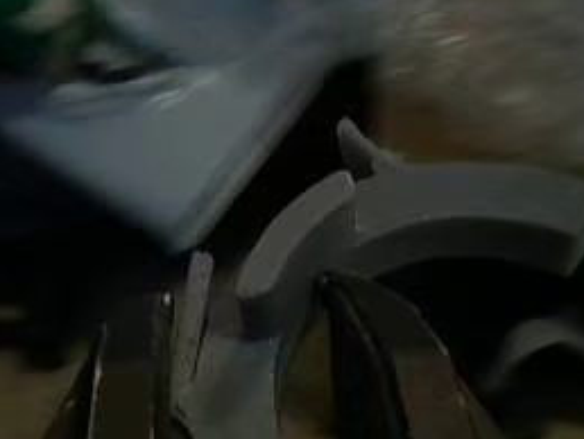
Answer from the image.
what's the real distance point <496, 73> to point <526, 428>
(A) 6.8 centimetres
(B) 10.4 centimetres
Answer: A
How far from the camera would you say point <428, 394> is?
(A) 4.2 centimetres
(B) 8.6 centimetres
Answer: B
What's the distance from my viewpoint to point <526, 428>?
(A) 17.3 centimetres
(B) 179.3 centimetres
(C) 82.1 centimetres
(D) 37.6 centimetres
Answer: A
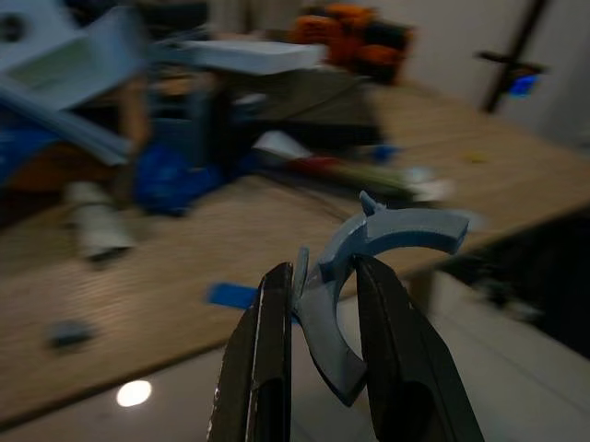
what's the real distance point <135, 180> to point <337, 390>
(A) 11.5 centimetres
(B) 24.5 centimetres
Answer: B
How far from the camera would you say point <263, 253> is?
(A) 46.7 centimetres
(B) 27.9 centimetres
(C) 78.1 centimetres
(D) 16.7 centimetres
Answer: B
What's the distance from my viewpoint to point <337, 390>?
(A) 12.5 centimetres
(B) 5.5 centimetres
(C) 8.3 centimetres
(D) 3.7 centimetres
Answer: C
